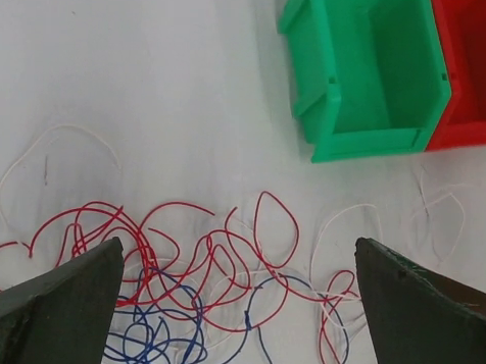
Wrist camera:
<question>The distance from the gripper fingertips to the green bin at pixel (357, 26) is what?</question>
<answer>36.4 centimetres</answer>
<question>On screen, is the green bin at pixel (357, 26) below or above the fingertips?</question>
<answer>above</answer>
